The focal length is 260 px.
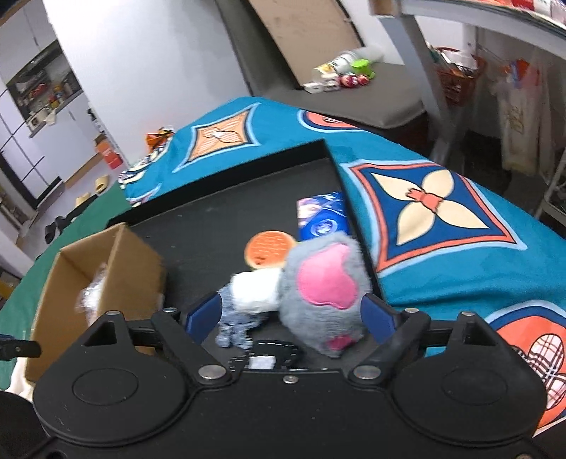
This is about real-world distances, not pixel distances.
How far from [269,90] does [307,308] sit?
0.71 metres

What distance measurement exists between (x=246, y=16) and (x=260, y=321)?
0.79 m

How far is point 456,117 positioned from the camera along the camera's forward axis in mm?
522

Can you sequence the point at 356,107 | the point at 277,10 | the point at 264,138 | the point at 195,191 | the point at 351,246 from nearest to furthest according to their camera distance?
the point at 351,246 → the point at 195,191 → the point at 264,138 → the point at 356,107 → the point at 277,10

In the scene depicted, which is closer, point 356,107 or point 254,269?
point 254,269

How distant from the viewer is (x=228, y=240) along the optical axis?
0.33m

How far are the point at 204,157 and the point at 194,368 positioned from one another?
50.3cm

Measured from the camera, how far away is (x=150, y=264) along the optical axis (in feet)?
0.90

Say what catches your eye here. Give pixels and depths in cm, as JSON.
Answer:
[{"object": "blue packet", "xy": [322, 215], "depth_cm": 28.3}, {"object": "pink ear", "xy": [325, 293], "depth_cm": 18.4}, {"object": "patterned blue cloth", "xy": [442, 212], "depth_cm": 27.1}, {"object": "white label", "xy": [262, 360], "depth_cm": 20.9}, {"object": "watermelon-slice toy", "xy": [269, 247], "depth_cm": 26.6}]

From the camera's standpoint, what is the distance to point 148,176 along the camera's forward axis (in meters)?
0.52

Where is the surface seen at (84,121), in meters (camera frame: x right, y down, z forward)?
(-1.982, -1.071, 1.794)

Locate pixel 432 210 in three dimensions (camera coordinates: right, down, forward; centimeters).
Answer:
(16.5, -2.5, 27.6)

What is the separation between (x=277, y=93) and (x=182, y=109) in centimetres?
100.4

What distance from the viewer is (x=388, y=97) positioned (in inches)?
20.96

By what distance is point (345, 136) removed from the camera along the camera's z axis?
1.289ft

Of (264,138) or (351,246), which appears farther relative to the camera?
(264,138)

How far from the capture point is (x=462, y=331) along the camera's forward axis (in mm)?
70

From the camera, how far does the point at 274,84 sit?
27.62 inches
